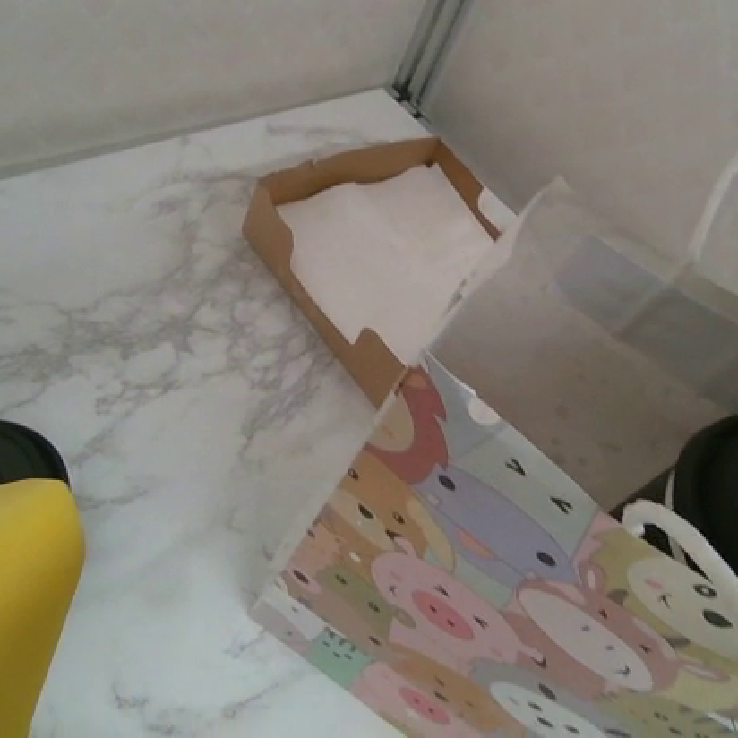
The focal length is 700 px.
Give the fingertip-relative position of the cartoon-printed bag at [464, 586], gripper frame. Right by 0.014 meters; down by 0.131 meters; forward by 0.095 meters.
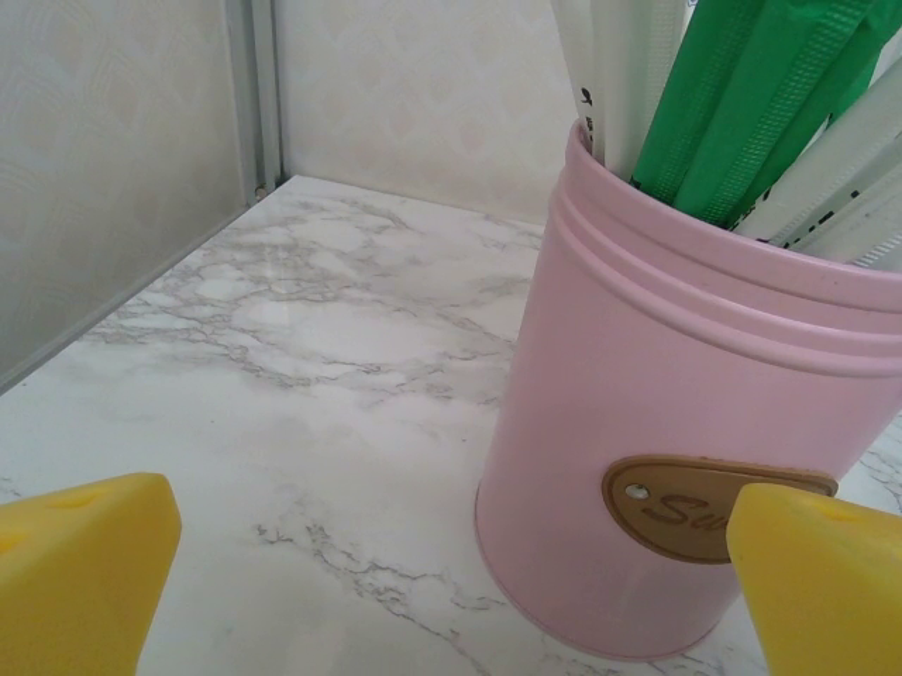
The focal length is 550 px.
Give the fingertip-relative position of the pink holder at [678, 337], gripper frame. Right by 0.046 meters; up by 0.016 meters; forward by 0.033 meters.
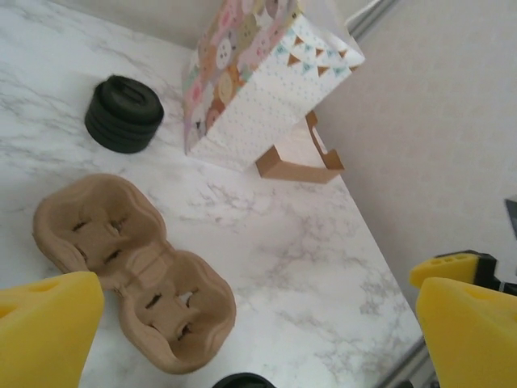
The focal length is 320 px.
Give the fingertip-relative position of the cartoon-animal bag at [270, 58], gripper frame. Right by 0.008 meters; up by 0.027 meters; forward by 0.333 meters.
